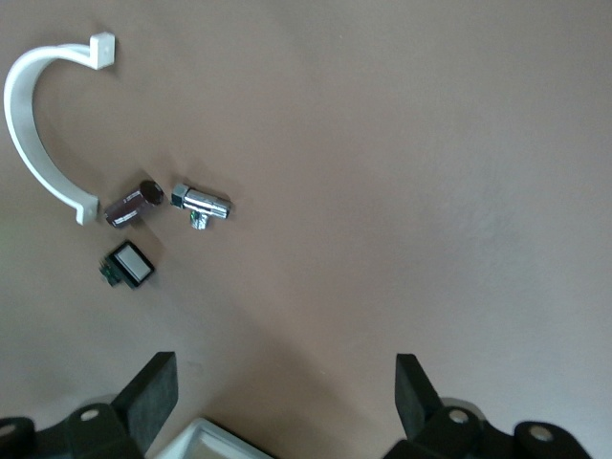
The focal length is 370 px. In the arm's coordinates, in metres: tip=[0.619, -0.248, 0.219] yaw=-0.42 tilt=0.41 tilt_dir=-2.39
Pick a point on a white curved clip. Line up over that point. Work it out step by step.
White curved clip: pixel (97, 56)
Where the gripper would land: (335, 195)
Gap right in the picture ≈ -0.205 m
Gap up in the picture ≈ 0.128 m
Picture right, in the arm's axes = (cos(yaw), sin(yaw)) = (cos(-0.42), sin(-0.42)) = (0.913, -0.408)
Picture up, in the arm's axes = (-sin(yaw), cos(yaw)) = (0.408, 0.913)
Move = gap right × picture right + gap up × picture up = -0.205 × (0.913, -0.408) + 0.128 × (0.408, 0.913) = (-0.135, 0.201) m
New position = tip + move = (0.619, -0.248) + (-0.135, 0.201) = (0.484, -0.047) m
Distance to move = √((-0.135)² + 0.201²) = 0.242 m
Lined up to begin with (within 0.02 m)? 0.242 ≥ 0.02, so no
